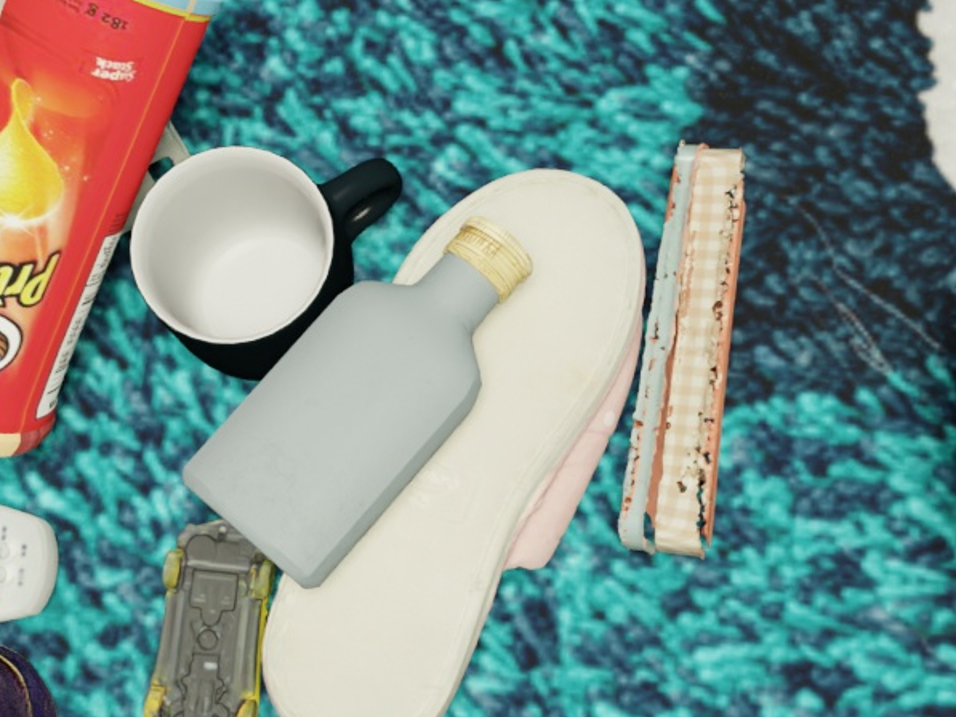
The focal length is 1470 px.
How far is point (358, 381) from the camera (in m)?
0.572
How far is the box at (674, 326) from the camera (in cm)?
64.2
